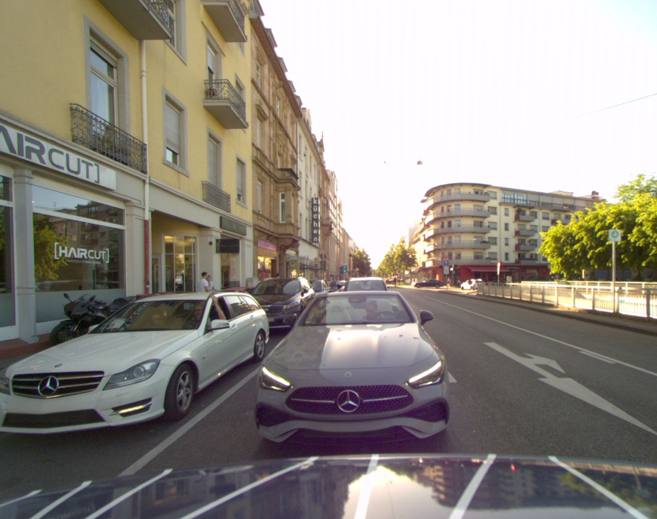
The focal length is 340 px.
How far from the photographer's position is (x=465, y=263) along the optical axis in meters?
57.6

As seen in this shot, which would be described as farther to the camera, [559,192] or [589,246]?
[559,192]

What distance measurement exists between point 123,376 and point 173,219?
31.6 feet

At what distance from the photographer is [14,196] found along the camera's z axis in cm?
759

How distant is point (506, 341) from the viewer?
818cm

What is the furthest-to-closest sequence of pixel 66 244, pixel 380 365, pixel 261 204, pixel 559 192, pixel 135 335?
pixel 559 192
pixel 261 204
pixel 66 244
pixel 135 335
pixel 380 365

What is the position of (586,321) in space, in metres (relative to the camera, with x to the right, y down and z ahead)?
(9.31, 2.20, 11.10)

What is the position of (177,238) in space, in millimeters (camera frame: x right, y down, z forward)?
(-5737, -776, 14609)

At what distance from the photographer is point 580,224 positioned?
2756cm

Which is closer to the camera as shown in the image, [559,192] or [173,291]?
[173,291]

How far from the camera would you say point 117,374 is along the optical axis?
12.5 ft

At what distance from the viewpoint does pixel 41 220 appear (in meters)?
8.23

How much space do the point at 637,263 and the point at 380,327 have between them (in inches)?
1141

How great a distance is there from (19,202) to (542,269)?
7407 centimetres

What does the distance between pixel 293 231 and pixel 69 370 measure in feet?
70.2

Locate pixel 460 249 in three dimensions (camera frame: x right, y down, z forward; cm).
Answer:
(2363, -170, 5860)

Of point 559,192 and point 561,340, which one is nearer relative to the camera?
point 561,340

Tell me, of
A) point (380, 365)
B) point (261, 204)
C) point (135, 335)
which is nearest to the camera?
point (380, 365)

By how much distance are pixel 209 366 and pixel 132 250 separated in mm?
7012

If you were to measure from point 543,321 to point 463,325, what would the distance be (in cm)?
367

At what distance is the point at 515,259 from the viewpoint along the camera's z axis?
6138cm

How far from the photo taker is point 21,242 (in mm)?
7564

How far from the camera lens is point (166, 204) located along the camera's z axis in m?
12.2
